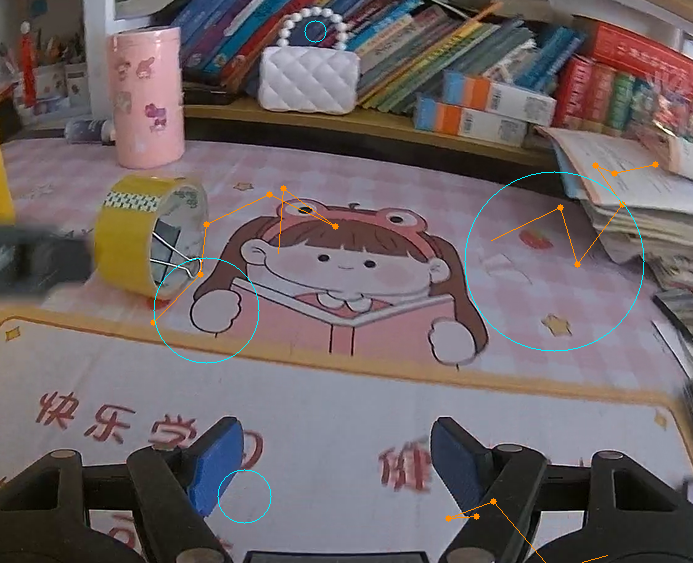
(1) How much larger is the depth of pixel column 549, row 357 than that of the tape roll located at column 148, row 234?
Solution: ~4.4cm.
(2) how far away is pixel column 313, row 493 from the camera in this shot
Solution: ~20.4cm.
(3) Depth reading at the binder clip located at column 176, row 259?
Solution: ~32.1cm.
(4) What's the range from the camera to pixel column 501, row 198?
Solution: ~51.8cm.
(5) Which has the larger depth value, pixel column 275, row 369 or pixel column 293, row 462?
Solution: Pixel column 275, row 369.
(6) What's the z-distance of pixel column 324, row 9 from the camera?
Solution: ~51.7cm.
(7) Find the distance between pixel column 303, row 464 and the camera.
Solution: ~21.7cm.
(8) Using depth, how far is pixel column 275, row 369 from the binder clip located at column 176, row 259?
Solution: ~12.0cm.
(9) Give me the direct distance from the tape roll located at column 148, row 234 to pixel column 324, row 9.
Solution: ~42.2cm.
